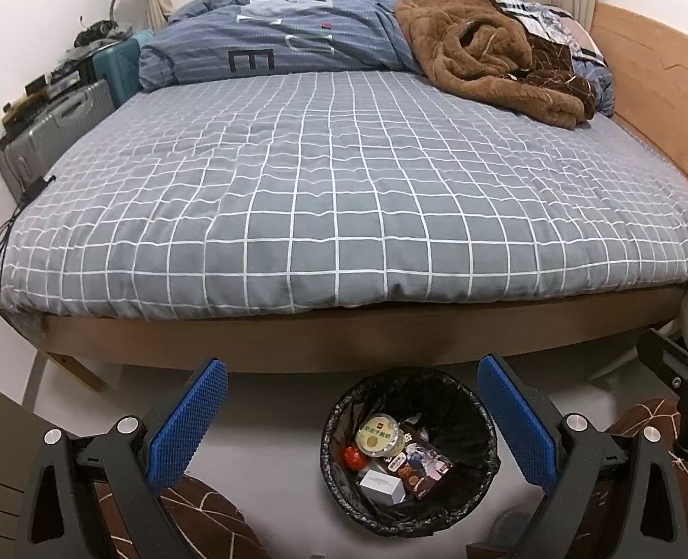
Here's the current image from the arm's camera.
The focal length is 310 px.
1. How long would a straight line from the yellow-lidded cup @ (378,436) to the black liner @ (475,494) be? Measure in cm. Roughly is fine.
Approx. 22 centimetres
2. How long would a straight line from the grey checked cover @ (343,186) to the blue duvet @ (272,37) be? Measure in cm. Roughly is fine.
Approx. 80 centimetres
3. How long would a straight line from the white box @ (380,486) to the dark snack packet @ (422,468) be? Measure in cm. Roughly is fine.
Approx. 9 centimetres
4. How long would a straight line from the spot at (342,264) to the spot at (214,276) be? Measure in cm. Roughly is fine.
Approx. 14 centimetres
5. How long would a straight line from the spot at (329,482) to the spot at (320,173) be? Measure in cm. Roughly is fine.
Approx. 44 centimetres
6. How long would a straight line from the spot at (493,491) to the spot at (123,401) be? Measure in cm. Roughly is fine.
Approx. 102 centimetres
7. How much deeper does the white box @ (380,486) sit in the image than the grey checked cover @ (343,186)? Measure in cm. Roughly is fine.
Approx. 11 centimetres
